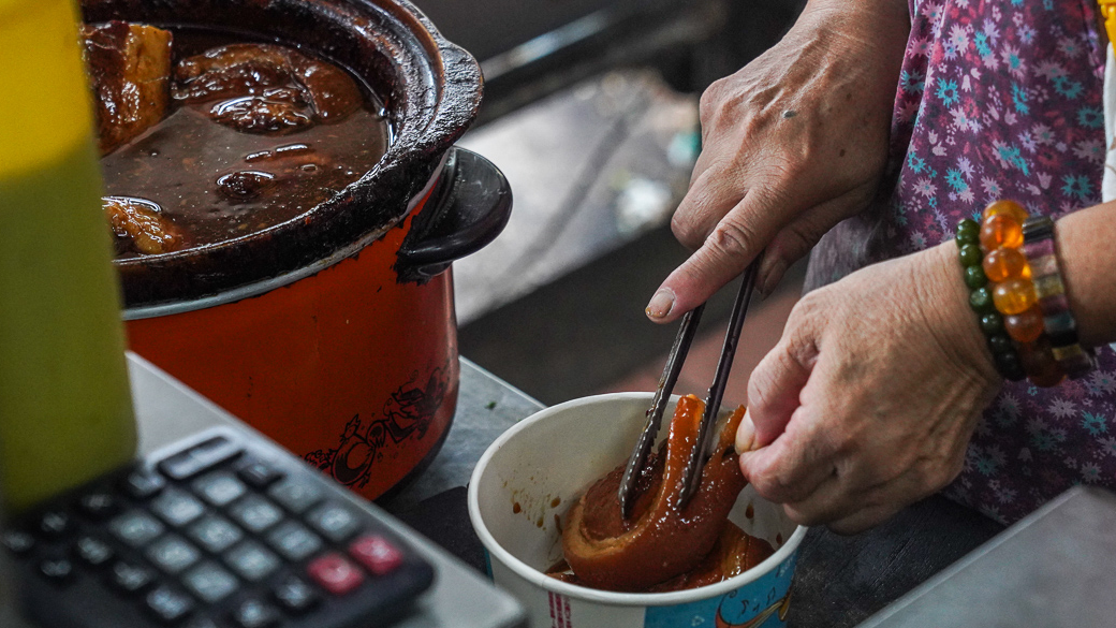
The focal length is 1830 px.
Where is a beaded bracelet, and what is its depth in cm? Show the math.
Position in the image: (1016, 290)
Edge pixels: (994, 202), (1044, 386)
Apparent size = sqrt((1044 - 994)^2 + (386 - 202)^2) = 191 px
Actual size ≈ 8.3 cm
Distance from the camera = focal length * actual size / apparent size = 1830 * 8.3 / 191 = 79.5 cm
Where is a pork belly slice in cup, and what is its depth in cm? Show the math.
Position in the image: (655, 512)
Edge pixels: (581, 580), (743, 414)
Apparent size = sqrt((743 - 581)^2 + (580 - 414)^2) = 232 px
Actual size ≈ 10.8 cm
Distance from the camera = focal length * actual size / apparent size = 1830 * 10.8 / 232 = 85.2 cm
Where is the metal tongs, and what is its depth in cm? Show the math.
Position in the image: (667, 393)
Edge pixels: (627, 519), (758, 253)
Apparent size = sqrt((758 - 627)^2 + (519 - 253)^2) = 297 px
Actual size ≈ 14.2 cm
Distance from the camera = focal length * actual size / apparent size = 1830 * 14.2 / 297 = 87.5 cm
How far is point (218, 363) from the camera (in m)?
0.794
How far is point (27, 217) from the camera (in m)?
0.509
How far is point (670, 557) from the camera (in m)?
0.842
